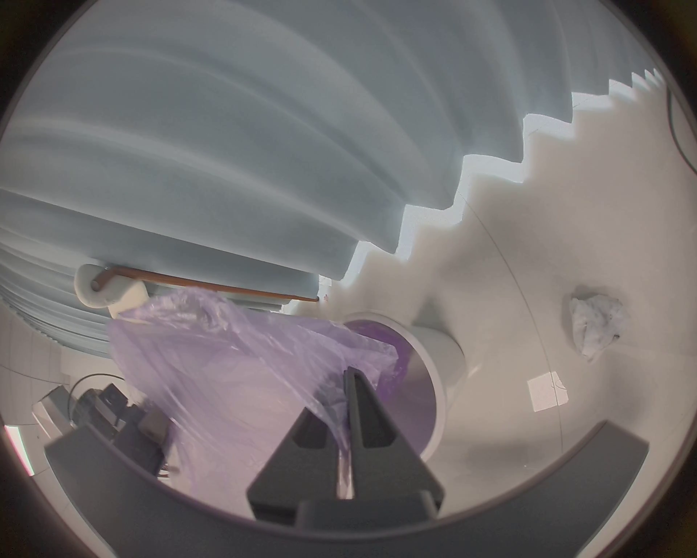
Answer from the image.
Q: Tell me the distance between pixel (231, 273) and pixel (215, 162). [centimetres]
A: That's roughly 35.5 cm.
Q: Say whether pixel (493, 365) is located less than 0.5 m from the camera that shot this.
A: Yep
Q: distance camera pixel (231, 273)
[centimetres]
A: About 47.2 cm from the camera.
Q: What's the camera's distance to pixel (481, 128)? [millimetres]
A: That's 246 mm.
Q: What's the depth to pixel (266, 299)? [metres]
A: 0.744 m from the camera.
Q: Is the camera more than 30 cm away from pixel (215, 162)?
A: Nope
